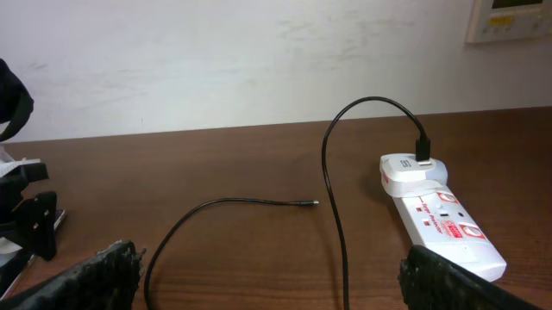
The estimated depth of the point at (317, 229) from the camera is 33.7 cm.
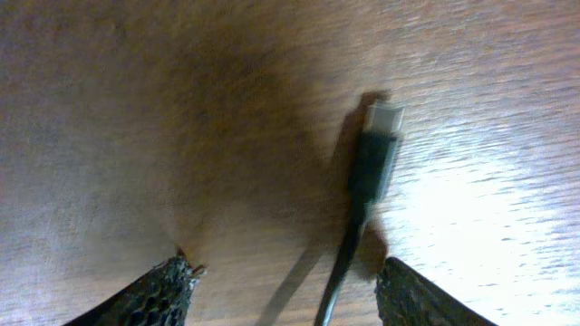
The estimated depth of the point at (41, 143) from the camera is 8.2 cm.
